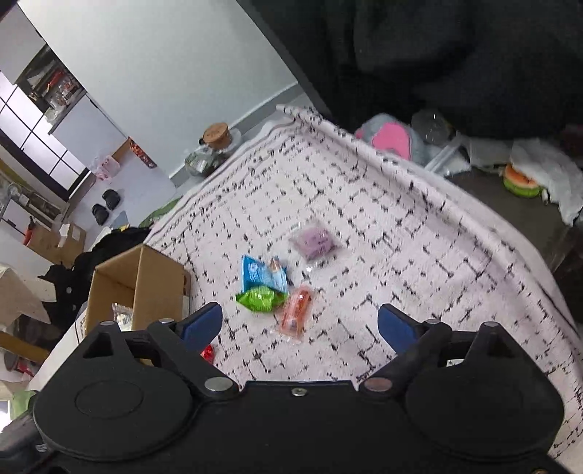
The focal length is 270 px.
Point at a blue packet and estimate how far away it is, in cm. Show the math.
Position in the image: (255, 272)
Edges: (241, 273), (286, 275)
Apparent size = √((286 − 241)² + (275 − 273)²) = 45 px
True size ≈ 5.5 cm
Depth = focal length × true size ÷ apparent size = 270 × 5.5 ÷ 45 = 33.0 cm
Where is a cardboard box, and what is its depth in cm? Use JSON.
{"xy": [140, 279], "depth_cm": 29.0}
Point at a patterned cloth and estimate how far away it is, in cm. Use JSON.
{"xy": [411, 251], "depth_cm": 27.2}
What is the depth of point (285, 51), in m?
0.292
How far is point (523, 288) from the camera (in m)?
0.170
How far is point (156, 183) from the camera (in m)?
1.486
